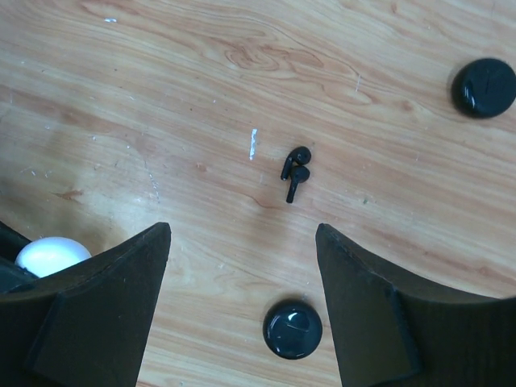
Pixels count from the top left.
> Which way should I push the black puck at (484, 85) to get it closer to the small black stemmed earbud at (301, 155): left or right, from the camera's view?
left
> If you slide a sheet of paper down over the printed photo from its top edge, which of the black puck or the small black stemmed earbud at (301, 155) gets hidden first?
the black puck
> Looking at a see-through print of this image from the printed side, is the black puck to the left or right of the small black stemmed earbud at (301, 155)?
right
